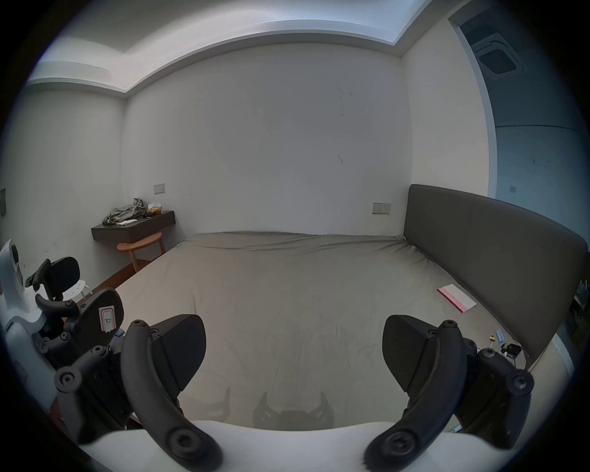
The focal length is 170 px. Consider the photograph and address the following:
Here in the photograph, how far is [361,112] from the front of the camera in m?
1.15

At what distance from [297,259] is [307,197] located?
58.3 cm

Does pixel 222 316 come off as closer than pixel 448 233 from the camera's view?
Yes

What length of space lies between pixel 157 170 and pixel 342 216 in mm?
1926

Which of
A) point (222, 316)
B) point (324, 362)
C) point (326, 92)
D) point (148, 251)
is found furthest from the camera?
point (148, 251)

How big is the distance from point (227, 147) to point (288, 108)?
608 mm

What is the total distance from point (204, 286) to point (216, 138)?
124.6 centimetres

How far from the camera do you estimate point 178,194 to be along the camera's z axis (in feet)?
4.78

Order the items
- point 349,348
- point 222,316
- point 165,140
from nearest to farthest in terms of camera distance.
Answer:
1. point 349,348
2. point 222,316
3. point 165,140

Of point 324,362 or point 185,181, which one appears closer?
point 324,362

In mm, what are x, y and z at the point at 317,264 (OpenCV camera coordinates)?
(133, 165, 1020)

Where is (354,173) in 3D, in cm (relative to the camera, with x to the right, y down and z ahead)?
(49.3, -51.6, 133.0)

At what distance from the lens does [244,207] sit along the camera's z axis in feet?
4.83

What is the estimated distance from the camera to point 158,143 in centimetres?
127.7

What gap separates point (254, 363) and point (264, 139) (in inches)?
57.53

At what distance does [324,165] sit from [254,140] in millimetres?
616

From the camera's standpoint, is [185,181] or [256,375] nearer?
[256,375]

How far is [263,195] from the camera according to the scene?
1431 mm

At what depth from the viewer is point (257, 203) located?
1455 mm

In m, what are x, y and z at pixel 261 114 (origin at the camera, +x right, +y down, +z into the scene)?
(-0.275, -1.010, 1.205)

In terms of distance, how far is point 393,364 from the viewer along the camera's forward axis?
68 millimetres

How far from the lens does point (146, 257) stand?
65.60 inches

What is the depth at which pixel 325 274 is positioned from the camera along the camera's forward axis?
902 mm
